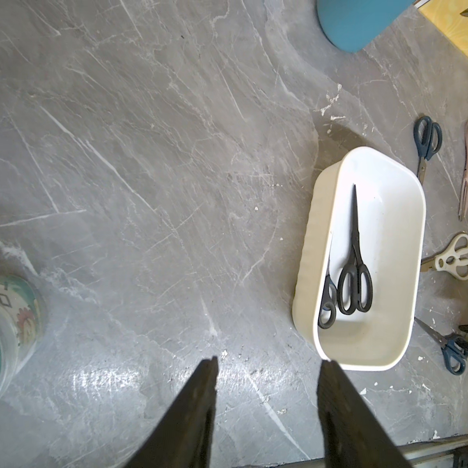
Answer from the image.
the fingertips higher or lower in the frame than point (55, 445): Higher.
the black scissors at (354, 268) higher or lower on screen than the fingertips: Higher.
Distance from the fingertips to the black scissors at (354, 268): 30.2 centimeters.
